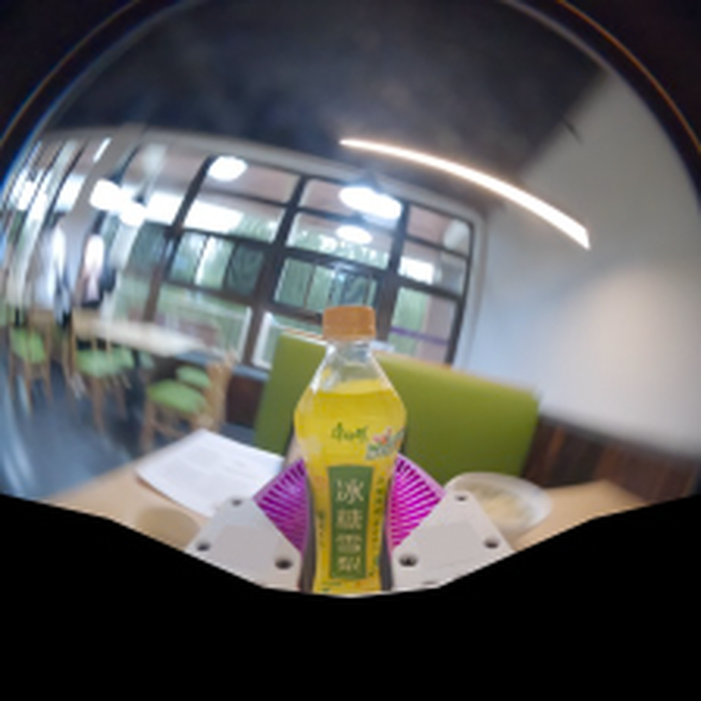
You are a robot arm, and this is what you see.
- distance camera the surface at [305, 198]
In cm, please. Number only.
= 286.3
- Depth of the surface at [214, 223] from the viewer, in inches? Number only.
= 108.8
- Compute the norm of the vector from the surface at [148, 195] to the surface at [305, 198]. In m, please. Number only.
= 2.330
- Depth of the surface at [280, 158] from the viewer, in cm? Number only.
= 263.9
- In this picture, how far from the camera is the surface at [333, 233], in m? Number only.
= 2.918
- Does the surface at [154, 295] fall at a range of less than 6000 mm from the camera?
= yes
